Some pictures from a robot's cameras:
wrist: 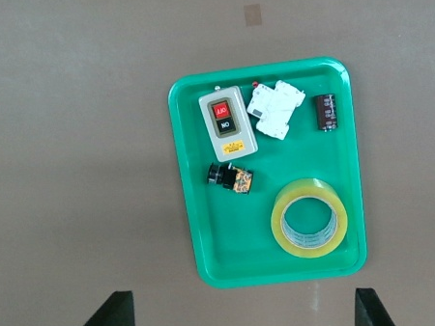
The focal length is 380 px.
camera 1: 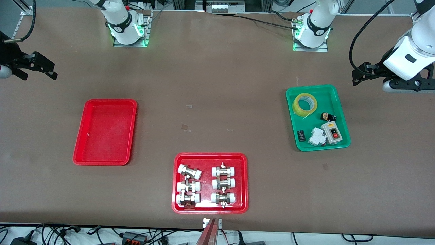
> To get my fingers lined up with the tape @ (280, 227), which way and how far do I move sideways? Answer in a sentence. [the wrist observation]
That's 2.5 cm to the right.
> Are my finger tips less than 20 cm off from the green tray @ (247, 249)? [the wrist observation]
No.
